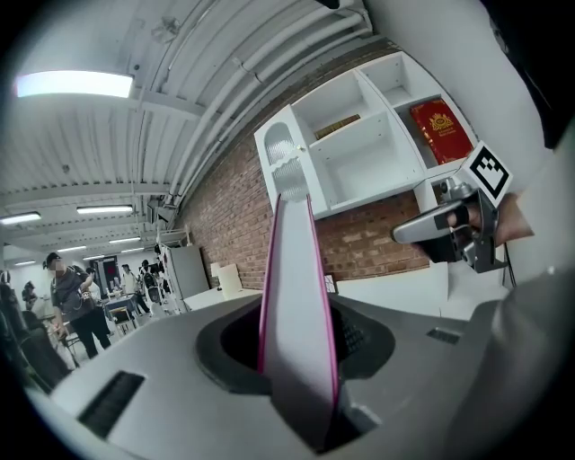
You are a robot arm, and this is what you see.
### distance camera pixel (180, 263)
1.849 metres

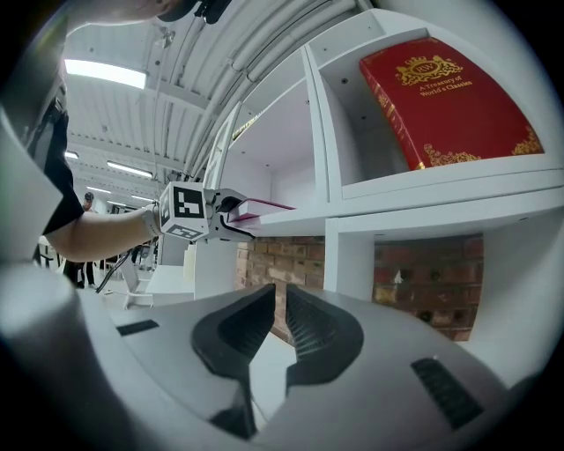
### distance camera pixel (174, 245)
2.073 metres

